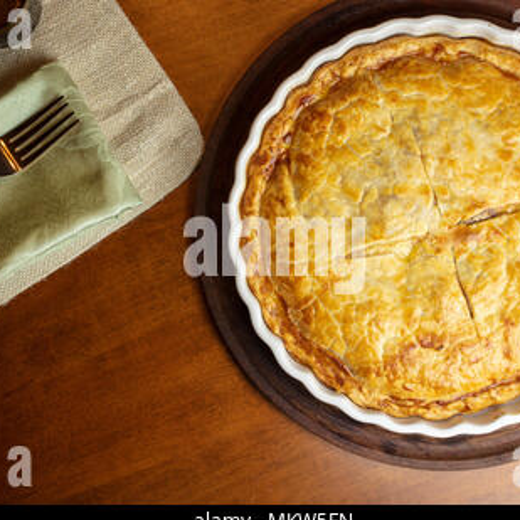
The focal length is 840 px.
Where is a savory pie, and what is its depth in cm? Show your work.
Location: (440, 224)
Opposite edges: (413, 39), (463, 409)
Span in pixels = √((463 − 413)² + (409 − 39)²) = 373 px
Real span ≈ 24.1 cm
Distance from the camera = focal length × real span ÷ span in pixels = 840 × 24.1 ÷ 373 = 54.3 cm
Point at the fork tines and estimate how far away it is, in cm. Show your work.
Location: (41, 132)
Opposite edges: (14, 153), (69, 108)
Span in pixels = √((69 − 14)² + (153 − 108)²) = 71 px
Real span ≈ 4.7 cm
Distance from the camera = focal length × real span ÷ span in pixels = 840 × 4.7 ÷ 71 = 55.6 cm
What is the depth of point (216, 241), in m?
0.578
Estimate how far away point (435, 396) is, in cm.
54.5
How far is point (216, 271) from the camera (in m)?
0.577
